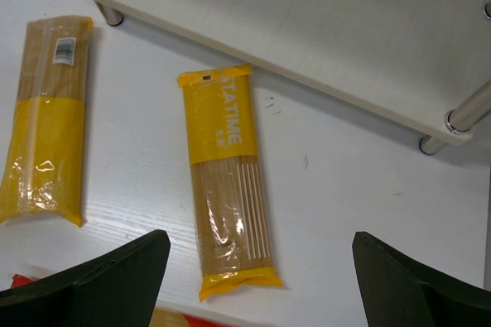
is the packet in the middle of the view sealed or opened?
It looks sealed at both ends.

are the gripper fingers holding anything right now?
No, they're empty.

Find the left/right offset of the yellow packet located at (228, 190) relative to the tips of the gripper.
0.046 m left

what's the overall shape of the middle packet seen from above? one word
Rectangular

